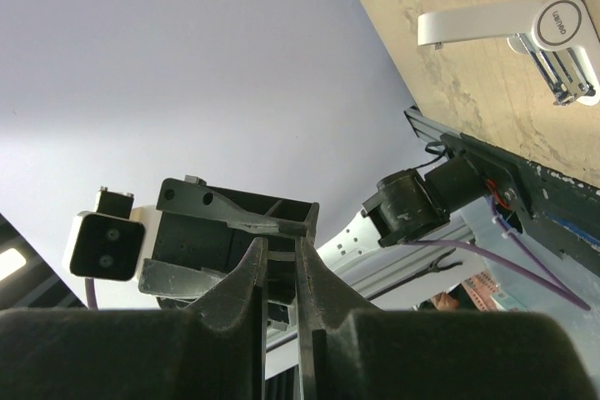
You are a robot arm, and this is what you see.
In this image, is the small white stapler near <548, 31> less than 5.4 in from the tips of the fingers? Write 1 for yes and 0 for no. 0
